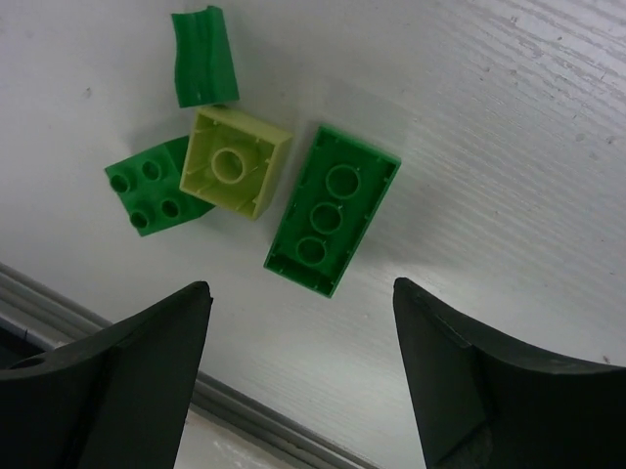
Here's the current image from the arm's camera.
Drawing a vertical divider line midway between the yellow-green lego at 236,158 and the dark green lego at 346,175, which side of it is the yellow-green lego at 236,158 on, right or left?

Left.

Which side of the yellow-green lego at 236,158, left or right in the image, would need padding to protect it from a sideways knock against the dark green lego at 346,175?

Right.

